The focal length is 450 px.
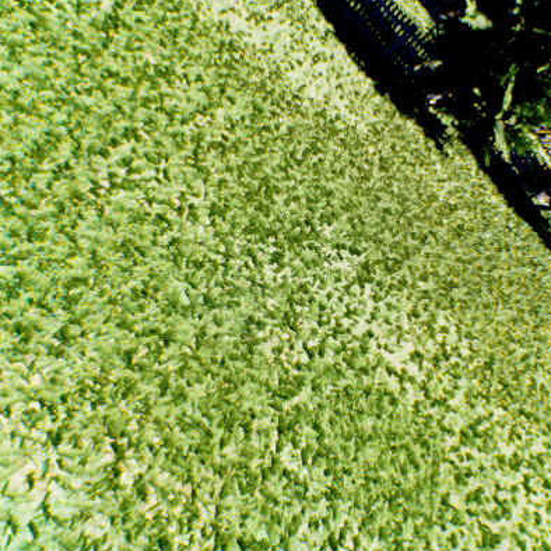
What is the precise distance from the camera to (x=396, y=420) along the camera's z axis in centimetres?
460

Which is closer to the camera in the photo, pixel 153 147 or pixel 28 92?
pixel 28 92

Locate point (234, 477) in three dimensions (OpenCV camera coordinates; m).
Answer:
(-0.27, 1.39, 3.24)

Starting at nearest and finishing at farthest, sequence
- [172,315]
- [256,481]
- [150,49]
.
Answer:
1. [256,481]
2. [172,315]
3. [150,49]

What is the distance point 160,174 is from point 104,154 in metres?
0.55

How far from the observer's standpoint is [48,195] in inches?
136

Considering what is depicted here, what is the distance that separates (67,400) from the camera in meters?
2.83

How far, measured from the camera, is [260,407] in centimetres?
373

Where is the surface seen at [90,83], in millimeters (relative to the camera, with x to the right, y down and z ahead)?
(-1764, -1875, 4471)

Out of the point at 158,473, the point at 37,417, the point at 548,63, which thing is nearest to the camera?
the point at 37,417

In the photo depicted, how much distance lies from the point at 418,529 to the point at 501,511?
1.57 meters

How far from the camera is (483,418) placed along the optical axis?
5.82m

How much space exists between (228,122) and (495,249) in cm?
770

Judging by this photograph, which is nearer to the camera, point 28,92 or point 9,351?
point 9,351

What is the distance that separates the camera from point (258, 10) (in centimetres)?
850

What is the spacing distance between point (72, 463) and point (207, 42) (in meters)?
5.67

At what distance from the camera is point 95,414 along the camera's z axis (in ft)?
9.55

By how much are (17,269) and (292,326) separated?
2299 mm

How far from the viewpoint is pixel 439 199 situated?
9.70 m

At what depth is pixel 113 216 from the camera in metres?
3.77

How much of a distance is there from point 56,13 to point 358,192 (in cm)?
442

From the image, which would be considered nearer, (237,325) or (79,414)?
(79,414)

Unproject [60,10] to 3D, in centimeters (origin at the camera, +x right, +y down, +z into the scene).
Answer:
(-217, -273, 474)
